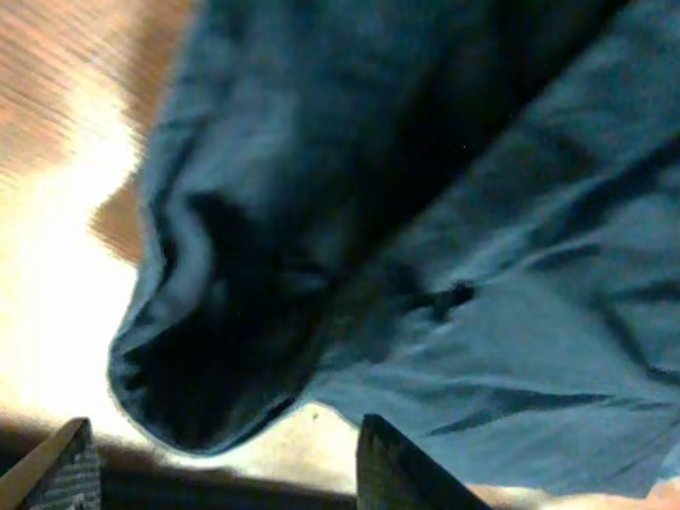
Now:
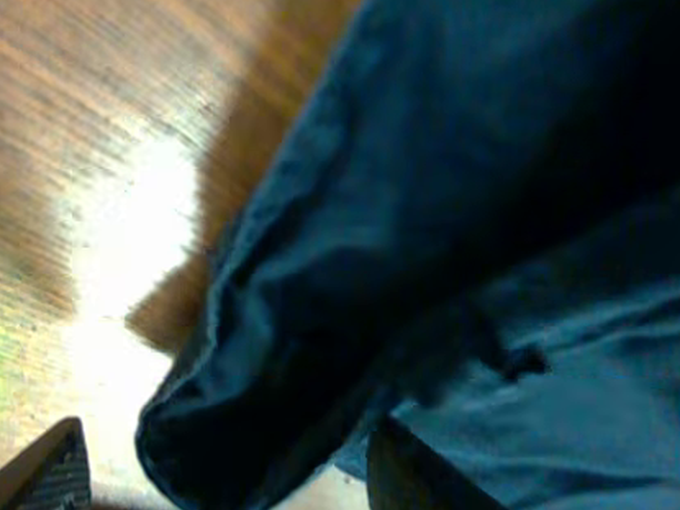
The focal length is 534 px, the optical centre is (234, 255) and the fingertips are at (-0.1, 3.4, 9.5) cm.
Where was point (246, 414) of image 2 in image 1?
[203, 335]
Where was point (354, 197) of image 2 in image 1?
[252, 107]
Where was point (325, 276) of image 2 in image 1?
[242, 187]
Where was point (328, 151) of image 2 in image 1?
[223, 65]
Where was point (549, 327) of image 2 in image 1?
[467, 261]
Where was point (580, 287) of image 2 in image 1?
[480, 219]
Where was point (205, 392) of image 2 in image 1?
[161, 318]
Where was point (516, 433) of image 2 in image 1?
[457, 353]
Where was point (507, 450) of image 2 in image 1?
[451, 370]
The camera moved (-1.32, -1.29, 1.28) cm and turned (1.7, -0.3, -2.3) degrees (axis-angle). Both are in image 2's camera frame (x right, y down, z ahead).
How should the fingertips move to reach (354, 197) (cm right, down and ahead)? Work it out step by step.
Same point in image 1: (252, 107)
Lens distortion: small
Without the rotation = (252, 107) rotated by (-1.7, 0.3, 2.3) degrees = (260, 125)
Parallax in x = 260 − 354 = -94 px
Pixels from centre = 260 − 234 = 26 px
Depth = (focal length × move right − pixels from centre × move ahead) / parallax = (534 × (-1.32) − 26 × 1.28) / (-94) = (-704.88 − 33.28) / (-94) = -738.16 / (-94) = 7.9 cm
Right of the camera = (x − centre x) × depth / focal length = (354 − 234) × 7.9 / 534 = 1.8 cm
Down from the camera = (y − centre y) × depth / focal length = (197 − 255) × 7.9 / 534 = -0.9 cm
From the fingertips = (right, down, depth) − fingertips = (1.8, -0.9, 7.9) − (-0.1, 3.4, 9.5) = (1.9, -4.3, -1.6) cm
Between the fingers? no
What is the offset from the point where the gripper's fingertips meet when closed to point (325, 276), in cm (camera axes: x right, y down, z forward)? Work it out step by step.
Same point in image 1: (242, 187)
Lens distortion: small
Without the rotation = (242, 187) rotated by (-1.7, 0.3, 2.3) degrees = (247, 203)
Parallax in x = 247 − 325 = -78 px
Pixels from centre = 247 − 234 = 13 px
Depth = (focal length × move right − pixels from centre × move ahead) / parallax = (534 × (-1.32) − 13 × 1.28) / (-78) = (-704.88 − 16.64) / (-78) = -721.52 / (-78) = 9.3 cm
Right of the camera = (x − centre x) × depth / focal length = (325 − 234) × 9.3 / 534 = 1.6 cm
Down from the camera = (y − centre y) × depth / focal length = (276 − 255) × 9.3 / 534 = 0.4 cm
From the fingertips = (right, down, depth) − fingertips = (1.6, 0.4, 9.3) − (-0.1, 3.4, 9.5) = (1.7, -3.0, -0.2) cm
Between the fingers? no
